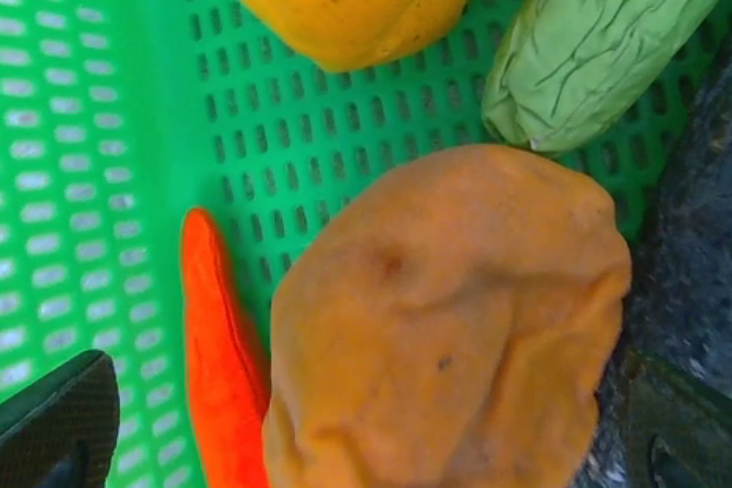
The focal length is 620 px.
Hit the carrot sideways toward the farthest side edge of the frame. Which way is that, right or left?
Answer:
Right.
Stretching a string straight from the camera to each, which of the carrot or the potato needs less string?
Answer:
The potato.
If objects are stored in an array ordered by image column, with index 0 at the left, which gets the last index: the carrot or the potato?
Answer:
The potato.
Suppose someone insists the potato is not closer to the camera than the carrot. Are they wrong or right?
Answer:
Wrong.
